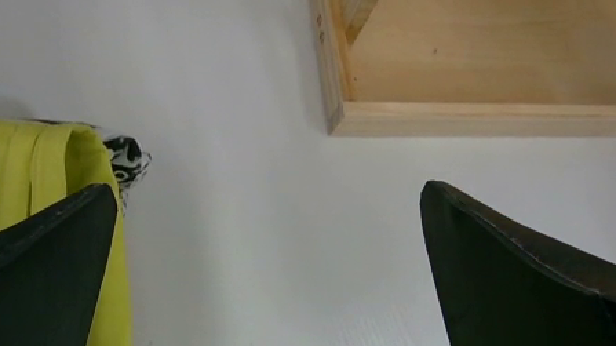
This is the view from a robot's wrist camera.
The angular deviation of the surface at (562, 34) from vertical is 90°.
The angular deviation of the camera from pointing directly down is 27°.
